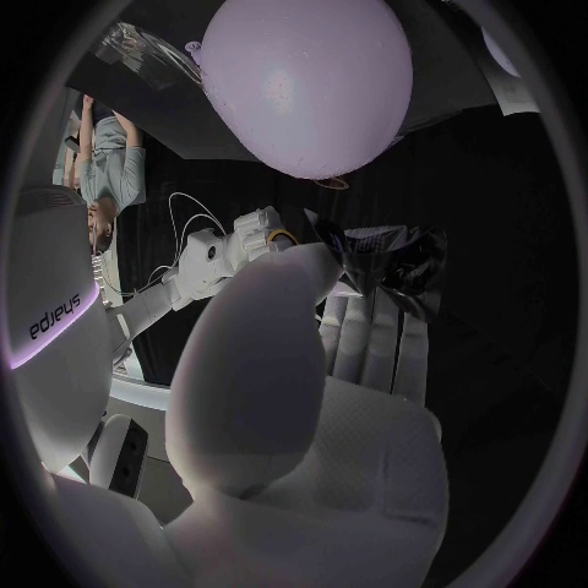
Q: what is distance of the point at (442,315) to the camera
(in metres) Tell me briefly.
A: The point at (442,315) is at a depth of 0.428 m.
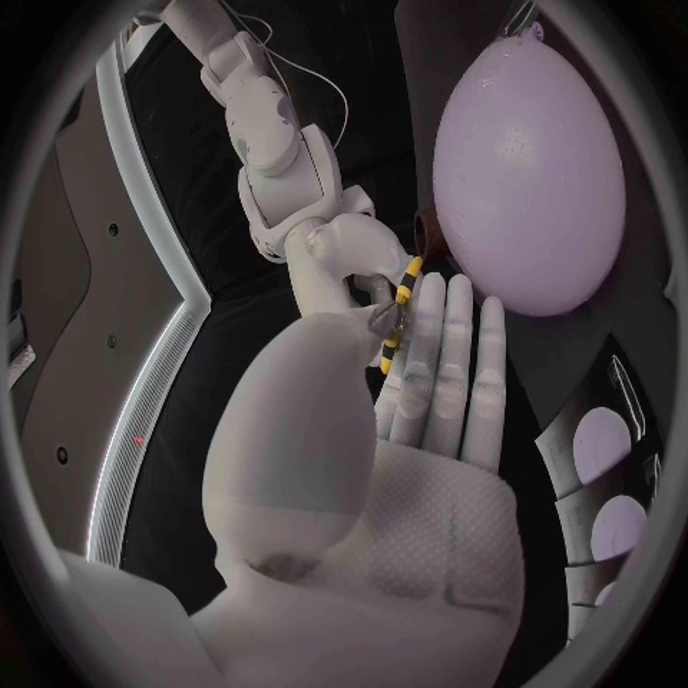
Q: what is distance of the point at (209,247) to the camera
(in metres) Tell me briefly.
A: The point at (209,247) is at a depth of 1.182 m.
